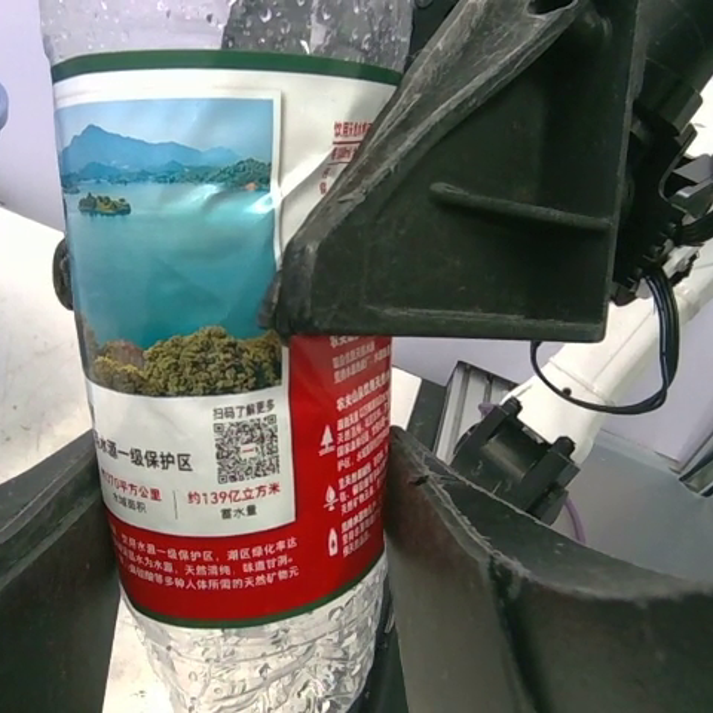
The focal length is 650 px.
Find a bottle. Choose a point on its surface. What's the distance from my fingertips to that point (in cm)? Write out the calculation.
Where the fingertips would meet: at (253, 437), depth ≈ 14.9 cm
Bottle: at (223, 357), depth ≈ 9.2 cm
Ahead = object depth − fingertip depth = 9.2 − 14.9 = -5.7 cm
Right of the fingertips ≈ -0.2 cm
Down from the fingertips ≈ -1.8 cm
Distance = √(ahead² + right² + down²) = √((-5.7)² + (-0.2)² + (-1.8)²) = 6.0 cm
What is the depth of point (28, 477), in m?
0.107
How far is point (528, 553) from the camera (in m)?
0.076
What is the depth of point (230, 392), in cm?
9.3
